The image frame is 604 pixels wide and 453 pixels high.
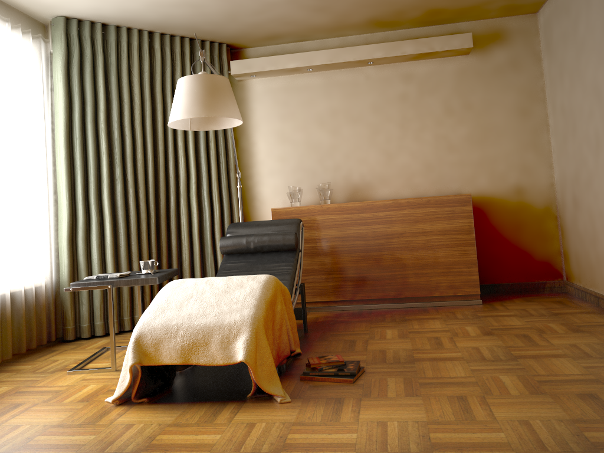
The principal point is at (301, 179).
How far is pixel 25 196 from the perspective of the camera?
11.9 ft

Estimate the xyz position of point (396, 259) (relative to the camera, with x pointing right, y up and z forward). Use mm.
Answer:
(784, -664, 4313)

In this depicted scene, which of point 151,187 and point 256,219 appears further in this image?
point 256,219

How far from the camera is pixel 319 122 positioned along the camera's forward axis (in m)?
4.93

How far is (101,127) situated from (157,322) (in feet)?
7.17

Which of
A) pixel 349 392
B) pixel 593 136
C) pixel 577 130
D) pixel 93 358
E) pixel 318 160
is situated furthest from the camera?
pixel 318 160

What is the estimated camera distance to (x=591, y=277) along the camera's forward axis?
3.93 m

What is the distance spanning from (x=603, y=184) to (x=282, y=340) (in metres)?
2.48

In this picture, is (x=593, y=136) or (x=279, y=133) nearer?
(x=593, y=136)

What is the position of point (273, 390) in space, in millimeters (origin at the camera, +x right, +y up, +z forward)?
(-128, -940, 2326)

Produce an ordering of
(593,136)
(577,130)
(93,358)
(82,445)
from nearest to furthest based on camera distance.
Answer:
(82,445) → (93,358) → (593,136) → (577,130)

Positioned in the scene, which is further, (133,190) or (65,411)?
(133,190)

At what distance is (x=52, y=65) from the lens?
13.2 ft

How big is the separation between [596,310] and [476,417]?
2.21 m

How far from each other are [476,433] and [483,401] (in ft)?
1.05

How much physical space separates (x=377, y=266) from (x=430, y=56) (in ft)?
6.40

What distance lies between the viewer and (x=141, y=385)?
8.16 ft

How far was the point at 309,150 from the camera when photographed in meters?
4.93

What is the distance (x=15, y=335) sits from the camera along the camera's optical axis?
3.45 m

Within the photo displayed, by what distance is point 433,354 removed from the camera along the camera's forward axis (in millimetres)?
2894

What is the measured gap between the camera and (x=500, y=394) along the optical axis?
2215mm

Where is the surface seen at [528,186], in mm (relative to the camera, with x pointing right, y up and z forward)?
(2004, -62, 4602)

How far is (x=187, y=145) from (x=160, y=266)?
107 centimetres
